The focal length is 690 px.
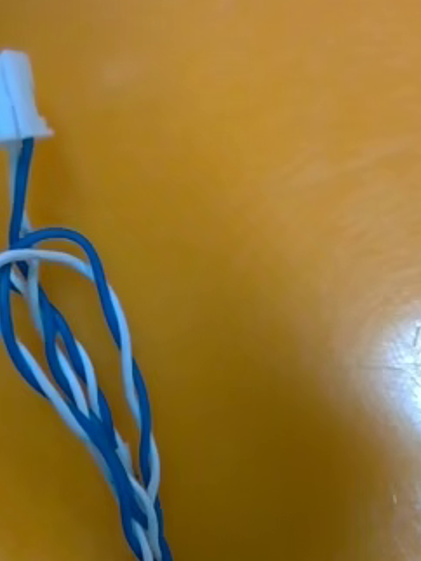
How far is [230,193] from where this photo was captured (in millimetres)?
81

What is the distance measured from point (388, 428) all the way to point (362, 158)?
0.033 metres

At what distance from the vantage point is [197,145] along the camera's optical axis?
0.261ft

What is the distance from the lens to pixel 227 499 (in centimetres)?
8.7

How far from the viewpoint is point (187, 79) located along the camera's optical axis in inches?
3.08

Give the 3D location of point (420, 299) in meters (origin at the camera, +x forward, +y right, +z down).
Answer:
(0.084, 0.025, 0.002)

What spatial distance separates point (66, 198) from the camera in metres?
0.080

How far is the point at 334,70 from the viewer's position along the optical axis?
0.079 meters

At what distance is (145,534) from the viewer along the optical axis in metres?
0.087

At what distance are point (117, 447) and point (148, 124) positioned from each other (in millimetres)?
39

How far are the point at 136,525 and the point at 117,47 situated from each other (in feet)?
0.190

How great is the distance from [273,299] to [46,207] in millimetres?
29

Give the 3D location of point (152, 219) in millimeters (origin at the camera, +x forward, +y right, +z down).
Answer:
(81, -7, -7)

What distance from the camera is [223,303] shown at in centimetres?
8.3

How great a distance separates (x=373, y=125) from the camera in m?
0.080

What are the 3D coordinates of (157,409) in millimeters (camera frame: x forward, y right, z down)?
(84, -7, 16)

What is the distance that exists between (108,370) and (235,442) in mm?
18
